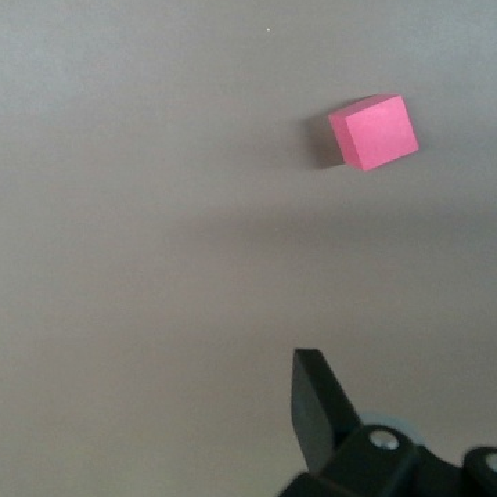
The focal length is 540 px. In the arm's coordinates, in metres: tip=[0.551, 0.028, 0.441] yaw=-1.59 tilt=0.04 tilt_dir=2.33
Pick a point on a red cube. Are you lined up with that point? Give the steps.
Red cube: pixel (373, 132)
Going straight down, the gripper lands at: (171, 185)
Error right in the picture: about 0.203 m
Error up in the picture: about 0.060 m
Picture right, in the arm's axes = (cos(yaw), sin(yaw)) = (cos(-1.59), sin(-1.59)) = (-0.019, -1.000)
Picture up, in the arm's axes = (-sin(yaw), cos(yaw)) = (1.000, -0.019)
Move = error right * picture right + error up * picture up = 0.203 * (-0.019, -1.000) + 0.060 * (1.000, -0.019) = (0.056, -0.204) m
Goal = tip + move = (0.551, 0.028) + (0.056, -0.204) = (0.607, -0.176) m
Length of the move = sqrt(0.056^2 + (-0.204)^2) = 0.212 m
Lined up (within 0.02 m)? 0.212 >= 0.02, so no
